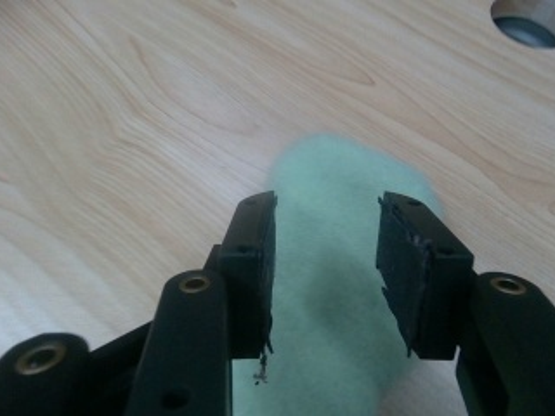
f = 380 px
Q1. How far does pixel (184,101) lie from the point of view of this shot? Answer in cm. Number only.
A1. 19.1

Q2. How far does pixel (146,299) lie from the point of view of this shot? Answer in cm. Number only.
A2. 14.8

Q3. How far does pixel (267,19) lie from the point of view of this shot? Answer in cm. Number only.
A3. 21.6

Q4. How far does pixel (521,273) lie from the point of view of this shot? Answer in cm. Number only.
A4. 14.6

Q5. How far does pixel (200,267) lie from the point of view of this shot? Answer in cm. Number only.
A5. 15.2

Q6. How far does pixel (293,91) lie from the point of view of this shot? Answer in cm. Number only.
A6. 19.2

